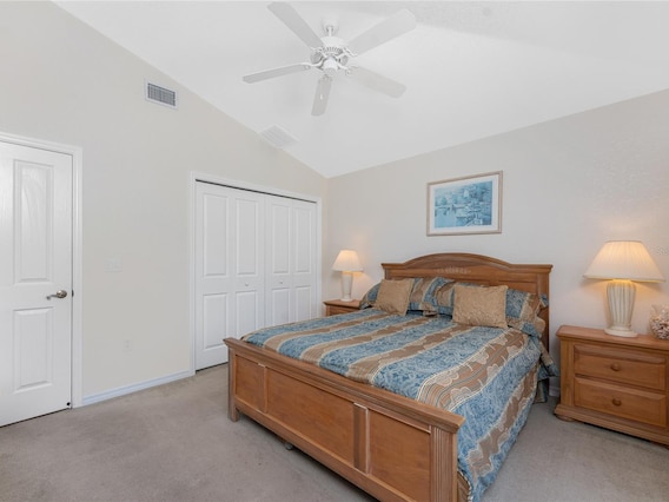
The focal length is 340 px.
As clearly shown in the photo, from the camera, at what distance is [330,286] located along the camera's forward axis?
5.00 meters

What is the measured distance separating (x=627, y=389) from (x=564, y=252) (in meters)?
1.15

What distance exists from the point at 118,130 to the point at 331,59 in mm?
2057

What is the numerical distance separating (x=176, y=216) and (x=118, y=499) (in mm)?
2354

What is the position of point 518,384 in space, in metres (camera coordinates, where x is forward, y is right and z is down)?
(2.31, 1.23, 0.90)

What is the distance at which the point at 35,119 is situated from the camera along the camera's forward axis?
2.50m

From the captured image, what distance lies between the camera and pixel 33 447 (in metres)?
2.11

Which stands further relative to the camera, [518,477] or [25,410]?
[25,410]

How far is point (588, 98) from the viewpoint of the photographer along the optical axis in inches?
113

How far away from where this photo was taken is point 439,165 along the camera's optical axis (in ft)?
12.6

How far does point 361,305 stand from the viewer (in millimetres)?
3866

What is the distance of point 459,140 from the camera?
144 inches

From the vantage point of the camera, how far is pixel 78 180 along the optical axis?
2.70 meters

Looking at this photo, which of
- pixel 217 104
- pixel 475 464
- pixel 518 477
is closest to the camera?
pixel 475 464

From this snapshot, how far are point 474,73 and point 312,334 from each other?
8.08 feet

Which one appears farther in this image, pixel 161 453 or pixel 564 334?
pixel 564 334

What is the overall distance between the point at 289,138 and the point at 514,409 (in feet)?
11.2

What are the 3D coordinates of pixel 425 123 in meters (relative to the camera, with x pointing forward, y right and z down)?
(3.53, 0.94, -1.32)

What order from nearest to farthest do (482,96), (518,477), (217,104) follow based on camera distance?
(518,477), (482,96), (217,104)

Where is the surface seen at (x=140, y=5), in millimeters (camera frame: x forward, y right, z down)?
(2578, -1526, -1928)

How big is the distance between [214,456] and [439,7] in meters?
3.24

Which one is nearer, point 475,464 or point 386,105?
point 475,464

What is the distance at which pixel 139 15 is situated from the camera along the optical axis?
266 cm
